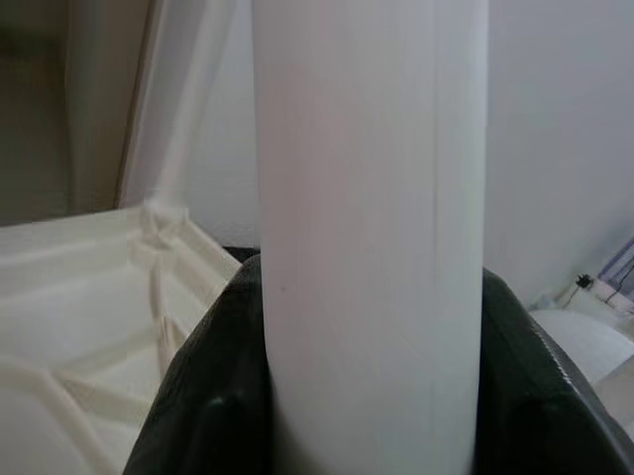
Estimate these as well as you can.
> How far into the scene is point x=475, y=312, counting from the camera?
6.0 centimeters
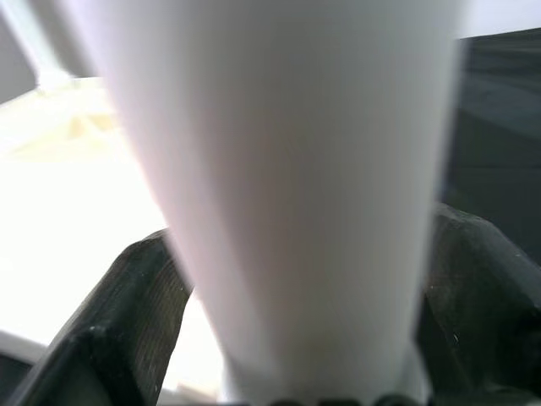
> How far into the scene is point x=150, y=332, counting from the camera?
6.3 centimeters
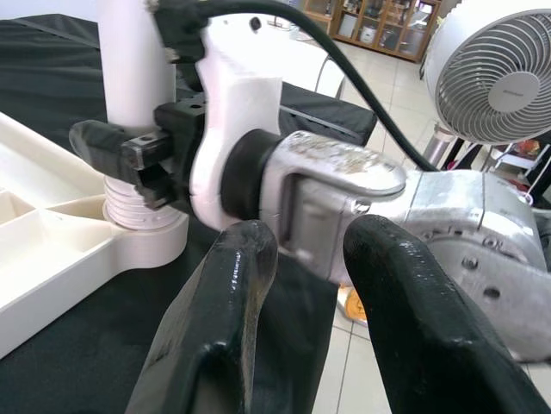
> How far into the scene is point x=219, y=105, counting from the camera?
14.3 centimeters
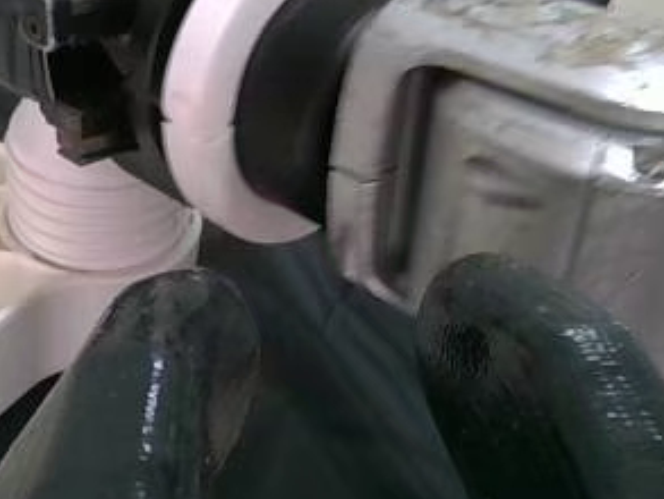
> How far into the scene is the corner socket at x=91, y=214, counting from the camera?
21.1 centimeters
